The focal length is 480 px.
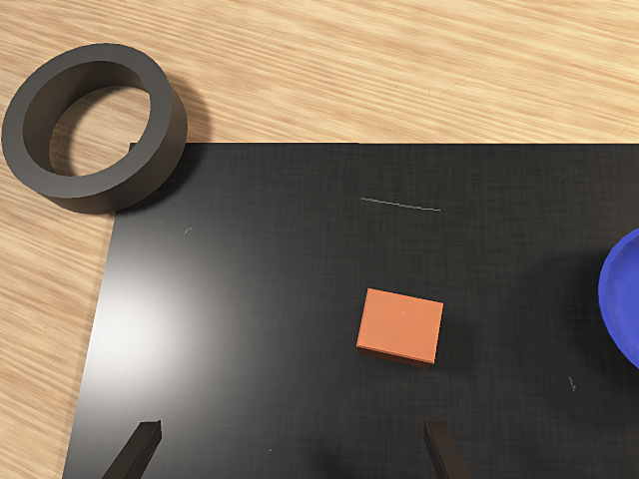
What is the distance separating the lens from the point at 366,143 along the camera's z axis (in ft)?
0.906

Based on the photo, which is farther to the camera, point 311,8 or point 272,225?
point 311,8

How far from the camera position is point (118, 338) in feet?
0.835

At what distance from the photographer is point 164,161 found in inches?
10.69

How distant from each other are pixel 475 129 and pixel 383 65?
0.070 metres

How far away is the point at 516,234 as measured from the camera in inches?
9.87

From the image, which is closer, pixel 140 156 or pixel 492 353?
pixel 492 353

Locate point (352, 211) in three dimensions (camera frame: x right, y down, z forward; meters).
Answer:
(0.018, -0.016, 0.264)

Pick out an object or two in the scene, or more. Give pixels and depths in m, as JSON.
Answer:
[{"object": "block", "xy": [399, 328], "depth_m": 0.206}]

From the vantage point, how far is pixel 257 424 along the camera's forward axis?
0.767 feet

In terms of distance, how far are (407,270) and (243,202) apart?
0.100 meters

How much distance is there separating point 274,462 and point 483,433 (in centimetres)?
10.0

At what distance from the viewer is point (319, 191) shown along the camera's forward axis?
0.270 meters

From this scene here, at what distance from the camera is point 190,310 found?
25.5cm

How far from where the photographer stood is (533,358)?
0.231 meters

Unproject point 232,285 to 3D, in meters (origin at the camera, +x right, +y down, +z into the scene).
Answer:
(-0.047, 0.025, 0.257)

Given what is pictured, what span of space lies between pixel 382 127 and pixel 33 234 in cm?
21.5
